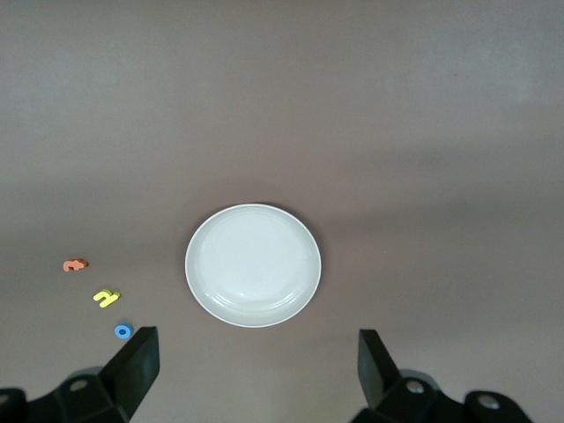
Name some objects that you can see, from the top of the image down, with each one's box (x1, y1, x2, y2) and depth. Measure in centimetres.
- white plate: [185, 204, 321, 328]; 51.6 cm
- orange plastic piece: [63, 258, 88, 271]; 50.6 cm
- blue ring: [115, 323, 133, 339]; 54.6 cm

